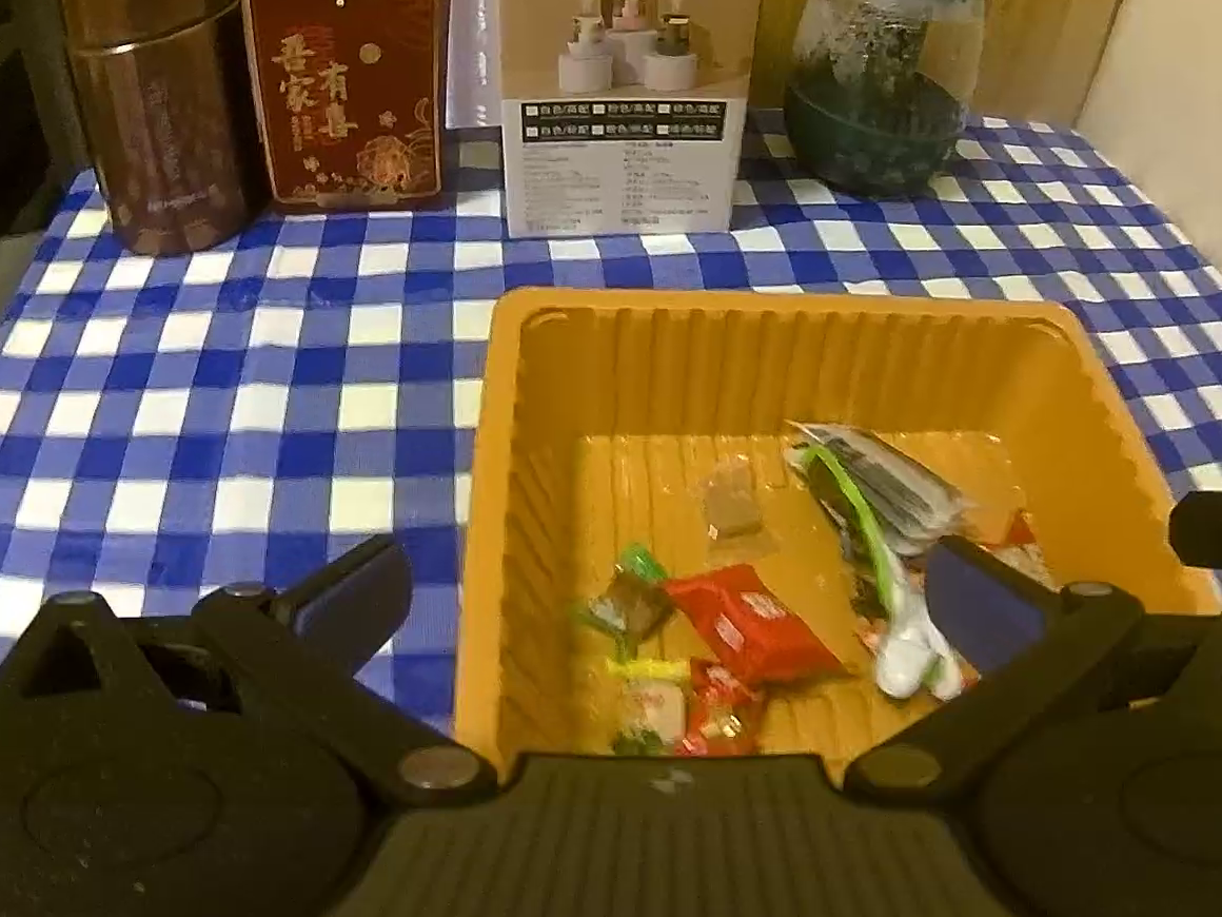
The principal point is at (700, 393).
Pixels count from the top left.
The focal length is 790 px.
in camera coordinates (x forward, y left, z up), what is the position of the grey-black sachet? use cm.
(30.3, -8.7, -5.4)
